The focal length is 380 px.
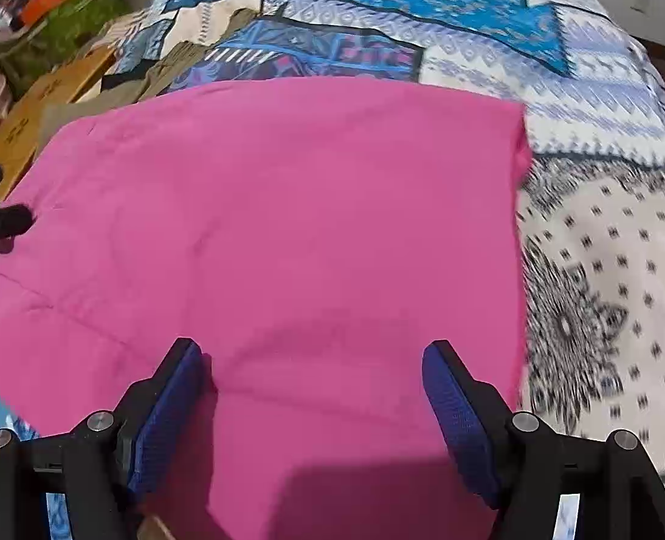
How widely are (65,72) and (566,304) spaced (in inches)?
40.40

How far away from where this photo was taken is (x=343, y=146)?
0.180 metres

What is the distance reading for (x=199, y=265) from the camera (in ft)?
0.457

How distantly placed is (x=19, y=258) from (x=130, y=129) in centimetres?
10.7

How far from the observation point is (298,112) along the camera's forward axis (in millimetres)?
193

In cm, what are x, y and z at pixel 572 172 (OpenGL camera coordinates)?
(17.0, 6.6, -21.8)

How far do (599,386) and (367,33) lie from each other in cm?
29.6

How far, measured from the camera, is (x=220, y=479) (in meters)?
0.097

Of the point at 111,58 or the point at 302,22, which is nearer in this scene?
the point at 302,22

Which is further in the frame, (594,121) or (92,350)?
(594,121)

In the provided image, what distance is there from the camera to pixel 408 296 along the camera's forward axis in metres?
0.134

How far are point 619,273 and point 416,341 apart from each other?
0.146 m

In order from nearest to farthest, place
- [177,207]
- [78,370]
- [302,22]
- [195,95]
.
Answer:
[78,370] → [177,207] → [195,95] → [302,22]

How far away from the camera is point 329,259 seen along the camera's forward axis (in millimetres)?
142

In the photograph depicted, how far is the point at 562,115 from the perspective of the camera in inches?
9.48

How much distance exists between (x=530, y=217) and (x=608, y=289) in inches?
2.63

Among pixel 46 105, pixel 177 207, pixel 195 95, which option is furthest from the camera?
pixel 46 105

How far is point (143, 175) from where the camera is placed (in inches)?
6.69

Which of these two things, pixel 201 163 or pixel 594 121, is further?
pixel 594 121

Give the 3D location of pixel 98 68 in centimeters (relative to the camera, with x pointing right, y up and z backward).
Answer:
(-49.6, 42.9, -60.4)

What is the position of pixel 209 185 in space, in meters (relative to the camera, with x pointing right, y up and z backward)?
(-0.056, 0.038, -0.162)

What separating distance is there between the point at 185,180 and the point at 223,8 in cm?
53.8

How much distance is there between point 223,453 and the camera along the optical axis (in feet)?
0.332
